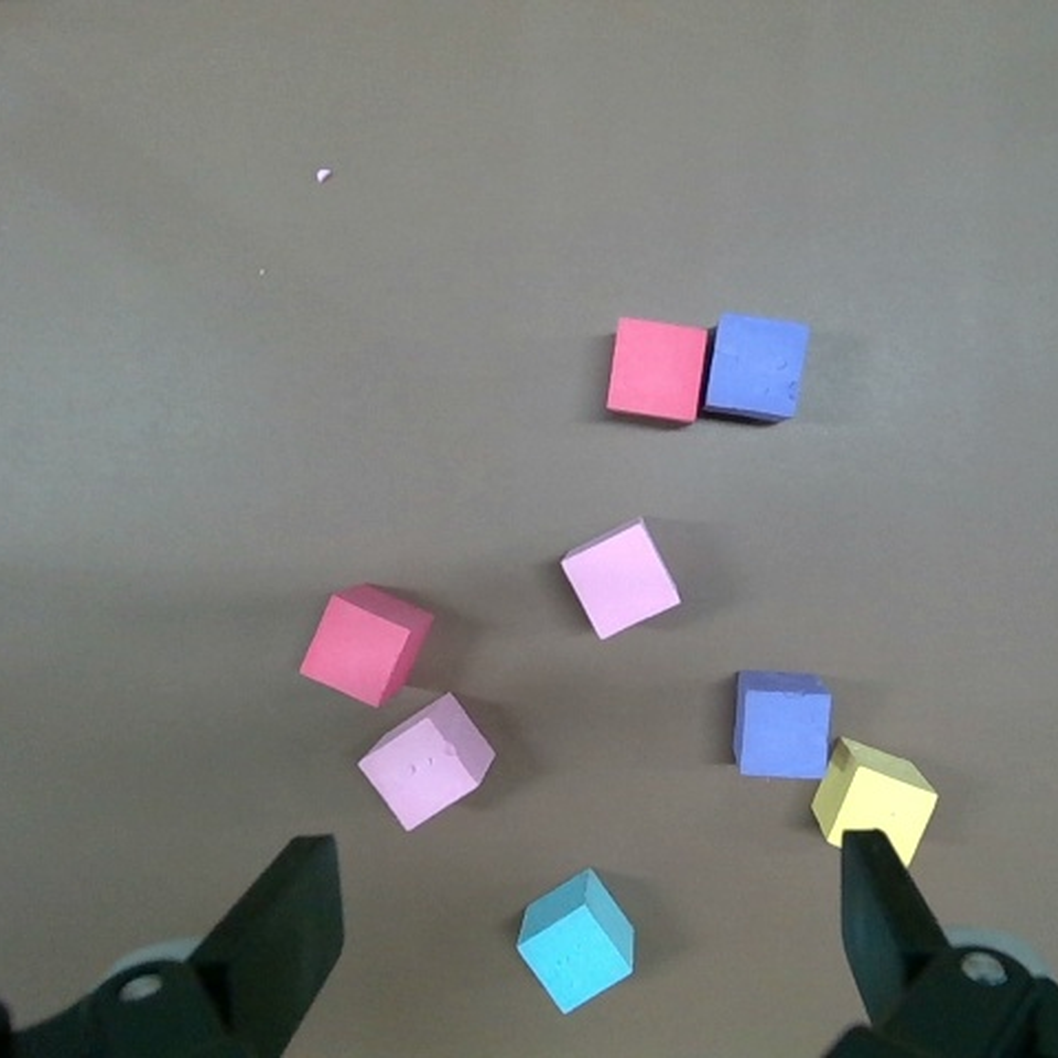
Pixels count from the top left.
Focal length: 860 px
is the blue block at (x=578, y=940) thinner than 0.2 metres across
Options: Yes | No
Yes
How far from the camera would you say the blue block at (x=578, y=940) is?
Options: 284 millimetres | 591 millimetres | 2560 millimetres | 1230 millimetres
591 millimetres
